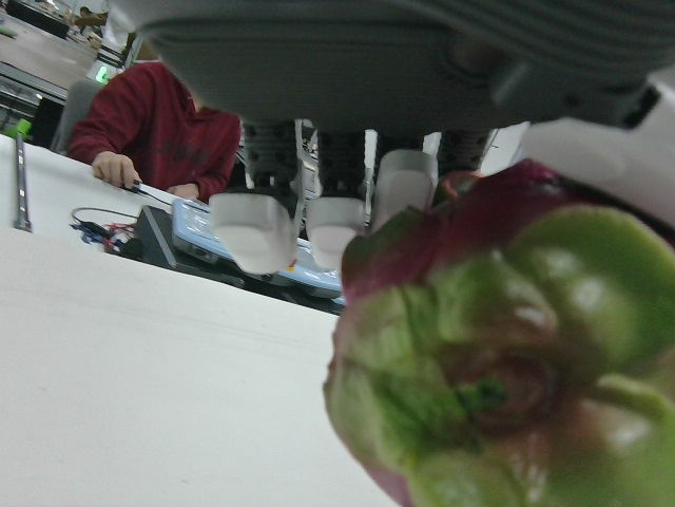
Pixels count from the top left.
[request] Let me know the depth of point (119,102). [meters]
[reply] 1.451 m
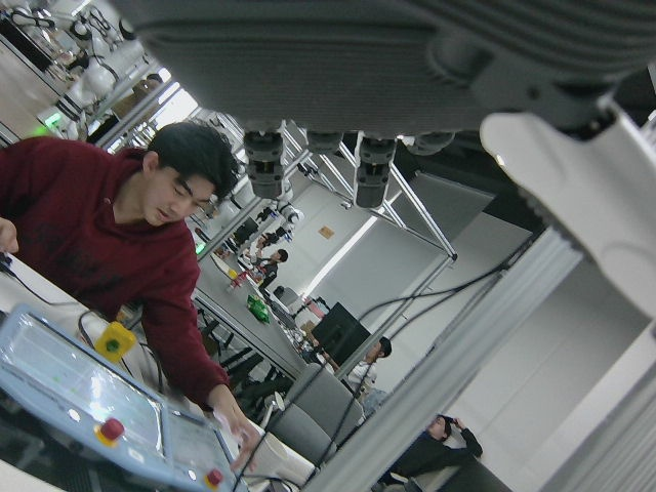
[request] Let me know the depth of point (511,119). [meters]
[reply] 0.095 m
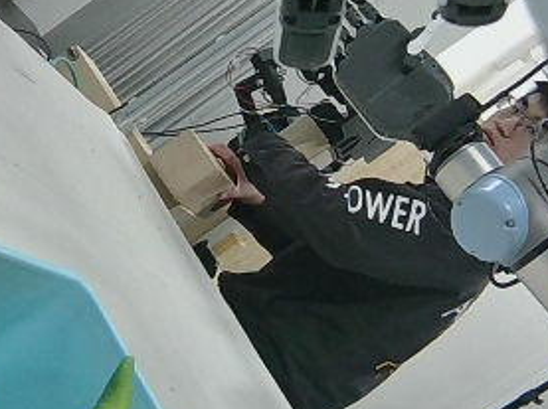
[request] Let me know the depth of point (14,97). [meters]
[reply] 0.985 m
